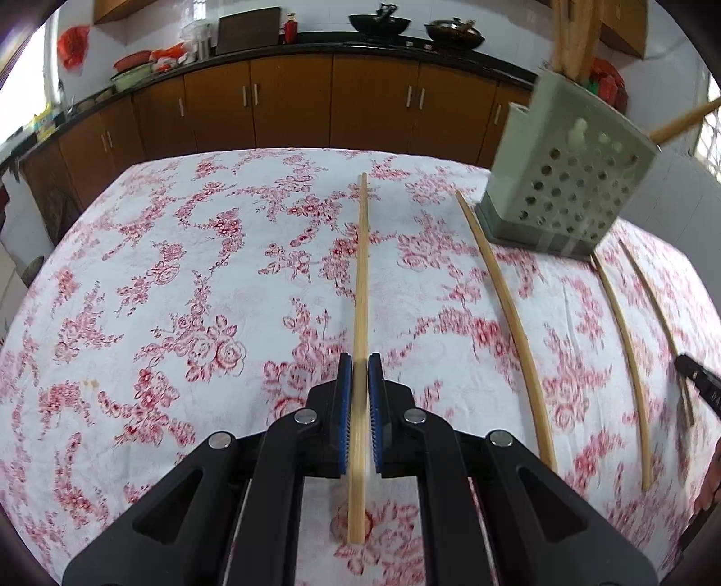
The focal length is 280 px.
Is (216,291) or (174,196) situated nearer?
(216,291)

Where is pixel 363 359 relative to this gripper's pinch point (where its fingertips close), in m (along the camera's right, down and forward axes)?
(0.002, -0.003, -0.002)

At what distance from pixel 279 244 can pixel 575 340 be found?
212 mm

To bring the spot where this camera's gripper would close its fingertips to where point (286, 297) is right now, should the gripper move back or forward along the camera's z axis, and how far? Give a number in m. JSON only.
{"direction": "forward", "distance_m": 0.021}

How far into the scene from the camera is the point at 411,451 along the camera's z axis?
0.216 ft

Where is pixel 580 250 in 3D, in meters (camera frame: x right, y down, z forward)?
(0.202, -0.039, 0.194)

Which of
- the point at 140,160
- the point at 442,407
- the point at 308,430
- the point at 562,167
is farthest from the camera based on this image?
the point at 140,160

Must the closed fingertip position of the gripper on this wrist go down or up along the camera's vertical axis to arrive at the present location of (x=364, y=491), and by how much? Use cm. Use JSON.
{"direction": "down", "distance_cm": 4.6}

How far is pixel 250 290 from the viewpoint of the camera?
0.15m

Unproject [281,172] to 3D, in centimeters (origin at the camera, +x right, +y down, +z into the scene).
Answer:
(-7.3, -11.2, 23.5)

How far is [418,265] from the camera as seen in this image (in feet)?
0.58

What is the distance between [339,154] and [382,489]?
283mm

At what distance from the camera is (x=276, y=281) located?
0.520ft

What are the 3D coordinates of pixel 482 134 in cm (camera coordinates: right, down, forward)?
(59.7, -76.9, 109.3)

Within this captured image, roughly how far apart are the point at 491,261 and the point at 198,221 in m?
0.22

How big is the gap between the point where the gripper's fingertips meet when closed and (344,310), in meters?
0.03

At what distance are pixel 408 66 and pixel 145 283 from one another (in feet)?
4.12

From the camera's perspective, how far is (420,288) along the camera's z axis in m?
0.16

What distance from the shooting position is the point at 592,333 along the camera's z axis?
0.15 metres

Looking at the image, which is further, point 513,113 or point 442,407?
point 513,113

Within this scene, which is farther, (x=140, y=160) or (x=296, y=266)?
(x=140, y=160)

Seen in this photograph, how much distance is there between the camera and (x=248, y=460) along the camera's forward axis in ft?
0.20

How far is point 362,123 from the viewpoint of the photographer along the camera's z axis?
3.640 ft

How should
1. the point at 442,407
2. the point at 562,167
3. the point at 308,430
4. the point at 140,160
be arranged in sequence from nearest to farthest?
the point at 308,430, the point at 442,407, the point at 562,167, the point at 140,160

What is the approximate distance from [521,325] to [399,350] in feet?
0.26

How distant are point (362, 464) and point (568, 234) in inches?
8.97

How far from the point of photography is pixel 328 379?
124 mm
